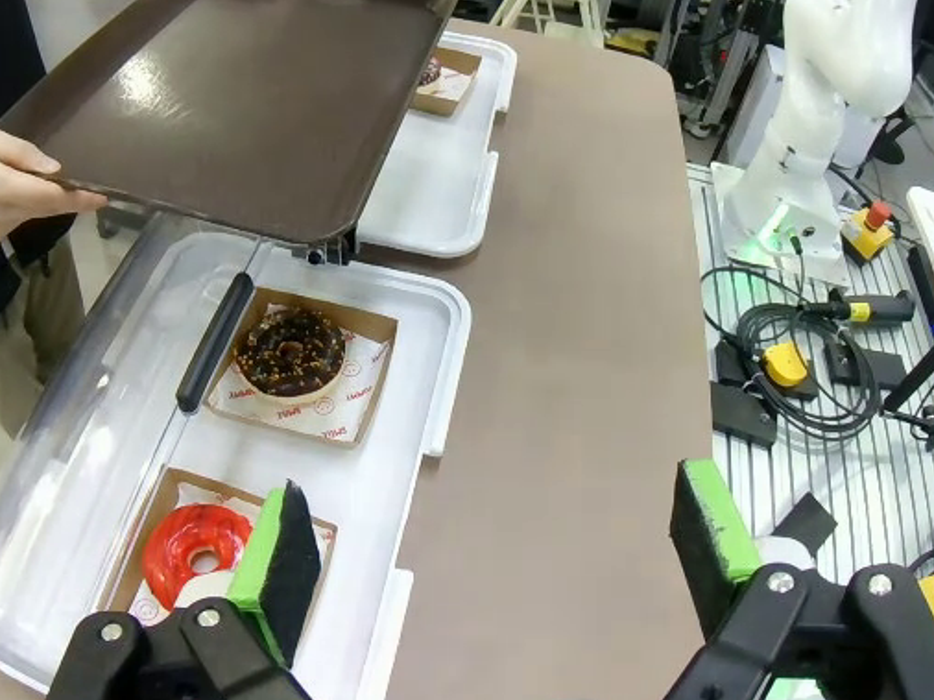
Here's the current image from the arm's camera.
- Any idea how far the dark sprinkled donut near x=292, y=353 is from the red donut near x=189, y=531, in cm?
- 18.0 centimetres.
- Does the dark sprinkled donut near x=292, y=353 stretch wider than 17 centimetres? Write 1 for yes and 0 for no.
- 0
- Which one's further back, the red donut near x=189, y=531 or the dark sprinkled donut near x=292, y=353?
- The dark sprinkled donut.
